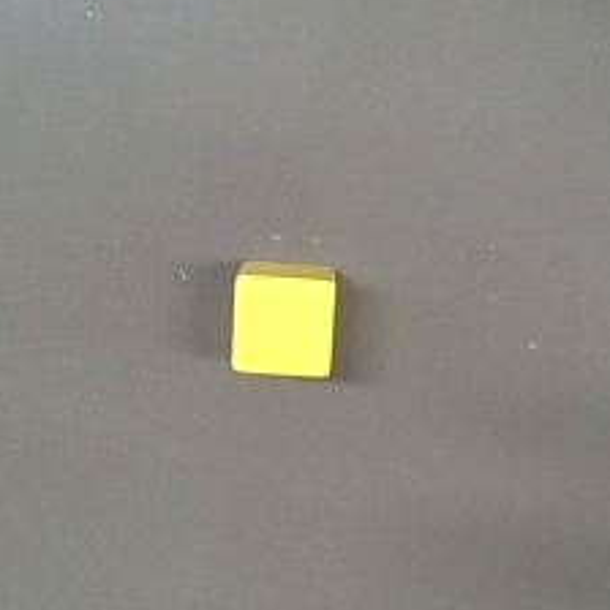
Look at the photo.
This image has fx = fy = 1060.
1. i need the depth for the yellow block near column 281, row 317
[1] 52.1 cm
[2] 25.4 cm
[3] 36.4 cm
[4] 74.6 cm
[1] 52.1 cm
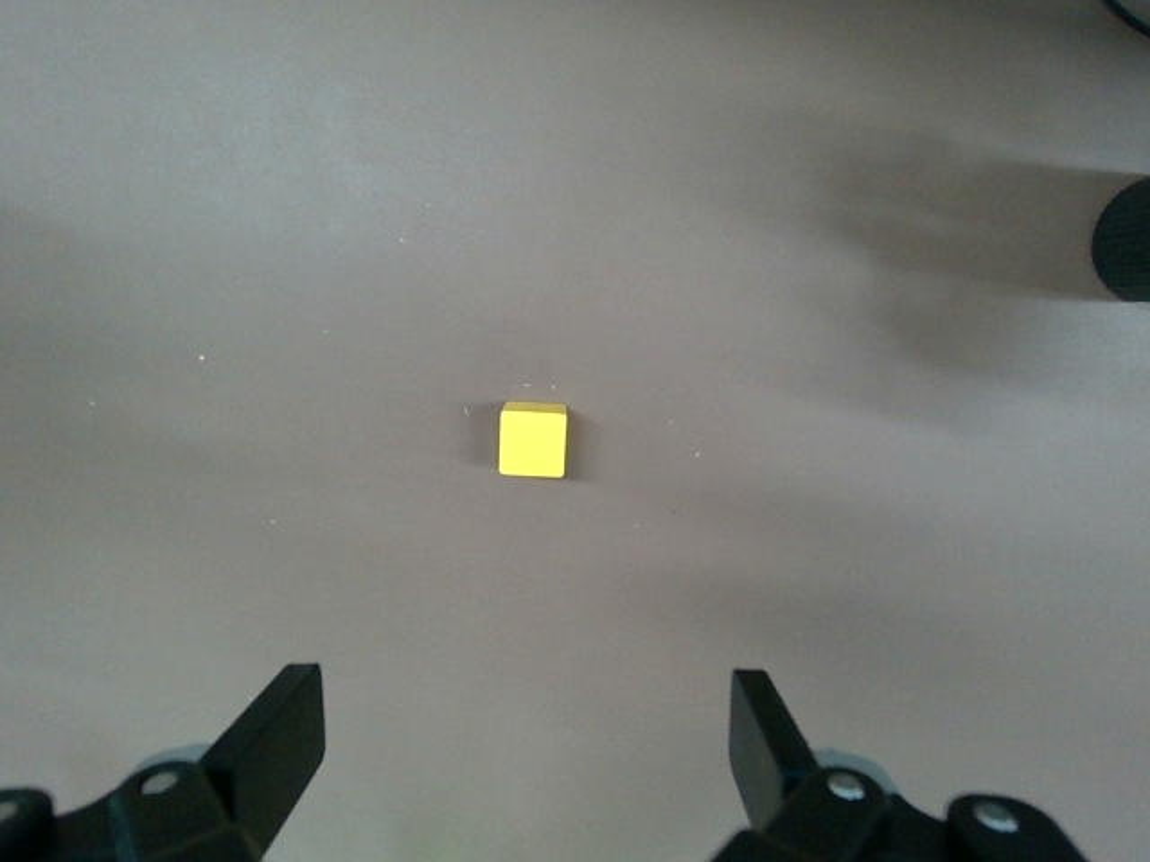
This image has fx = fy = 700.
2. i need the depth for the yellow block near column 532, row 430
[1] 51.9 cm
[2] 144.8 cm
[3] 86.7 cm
[1] 51.9 cm
